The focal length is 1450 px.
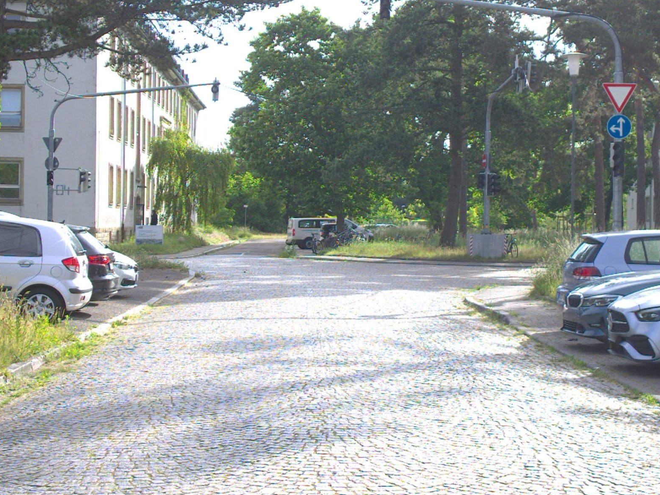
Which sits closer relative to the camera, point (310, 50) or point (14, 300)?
point (14, 300)

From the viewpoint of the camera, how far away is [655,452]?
34.3ft

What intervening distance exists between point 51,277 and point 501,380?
24.2 ft

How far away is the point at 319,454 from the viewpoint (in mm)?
9558

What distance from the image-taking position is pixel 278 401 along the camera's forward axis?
12.4 metres

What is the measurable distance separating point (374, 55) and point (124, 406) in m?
64.9

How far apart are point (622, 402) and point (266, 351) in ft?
16.1

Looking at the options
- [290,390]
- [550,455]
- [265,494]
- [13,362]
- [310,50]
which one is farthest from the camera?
[310,50]

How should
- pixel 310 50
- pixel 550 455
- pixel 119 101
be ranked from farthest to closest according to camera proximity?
1. pixel 310 50
2. pixel 119 101
3. pixel 550 455

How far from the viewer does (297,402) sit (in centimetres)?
1230

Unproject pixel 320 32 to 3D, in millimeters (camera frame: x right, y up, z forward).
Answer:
(-517, 11407, 77299)

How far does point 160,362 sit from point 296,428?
5722 mm

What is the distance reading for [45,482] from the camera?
8554mm

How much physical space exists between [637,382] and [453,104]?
48.0m

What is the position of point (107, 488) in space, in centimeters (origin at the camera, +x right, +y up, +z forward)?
(-129, -139, 838)

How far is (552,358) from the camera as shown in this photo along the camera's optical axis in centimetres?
1820

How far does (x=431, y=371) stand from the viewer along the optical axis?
50.4 ft

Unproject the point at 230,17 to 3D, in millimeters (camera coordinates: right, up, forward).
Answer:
(-2825, 6490, 40986)

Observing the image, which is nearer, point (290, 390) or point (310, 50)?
point (290, 390)

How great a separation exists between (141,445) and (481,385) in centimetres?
499

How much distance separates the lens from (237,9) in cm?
4075

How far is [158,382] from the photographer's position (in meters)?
14.0

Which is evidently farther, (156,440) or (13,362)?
(13,362)
